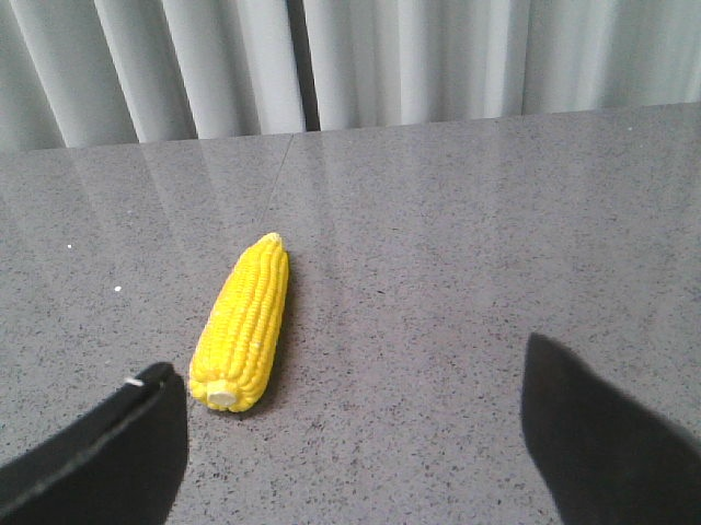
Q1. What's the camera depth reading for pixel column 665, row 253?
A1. The depth is 44.7cm.

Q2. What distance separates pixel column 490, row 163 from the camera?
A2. I'd estimate 61.4cm.

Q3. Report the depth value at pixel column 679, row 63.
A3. 68.9cm, roughly.

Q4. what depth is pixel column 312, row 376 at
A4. 37.0cm, roughly.

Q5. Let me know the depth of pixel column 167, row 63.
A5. Estimated at 73.9cm.

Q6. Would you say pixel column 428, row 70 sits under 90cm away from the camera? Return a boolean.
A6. true

